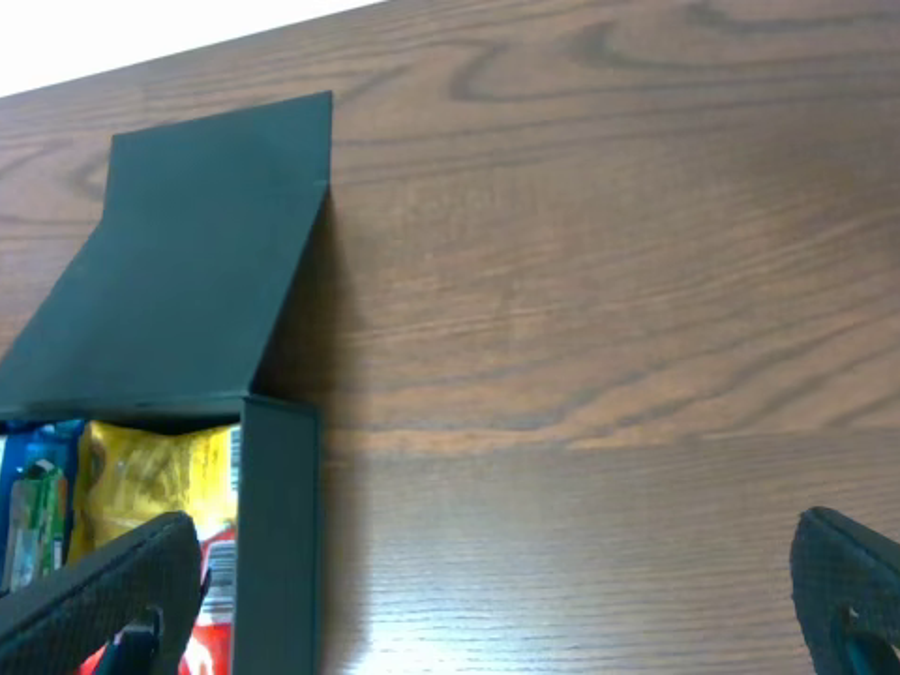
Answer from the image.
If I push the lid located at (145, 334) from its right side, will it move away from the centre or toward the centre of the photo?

away from the centre

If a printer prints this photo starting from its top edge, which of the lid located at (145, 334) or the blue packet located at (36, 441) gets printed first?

the lid

